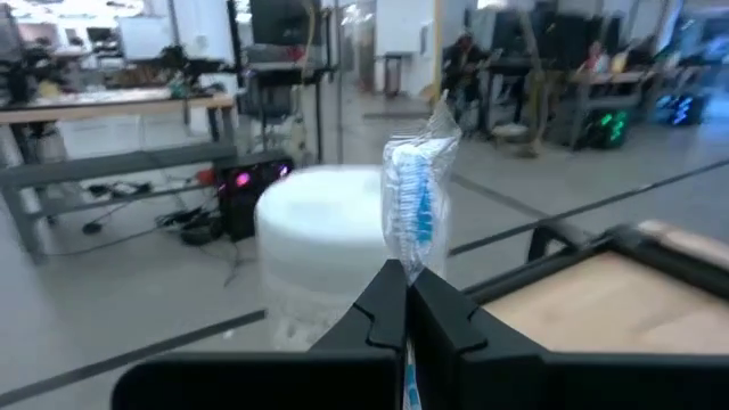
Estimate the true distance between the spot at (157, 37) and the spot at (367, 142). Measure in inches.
Around 106 in.
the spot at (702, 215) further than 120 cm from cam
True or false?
True.
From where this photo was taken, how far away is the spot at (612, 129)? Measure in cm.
Around 398 cm.
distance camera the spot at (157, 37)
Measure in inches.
Around 165 in.
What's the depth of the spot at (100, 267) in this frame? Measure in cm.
Around 207 cm.
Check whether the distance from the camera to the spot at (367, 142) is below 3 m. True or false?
False.
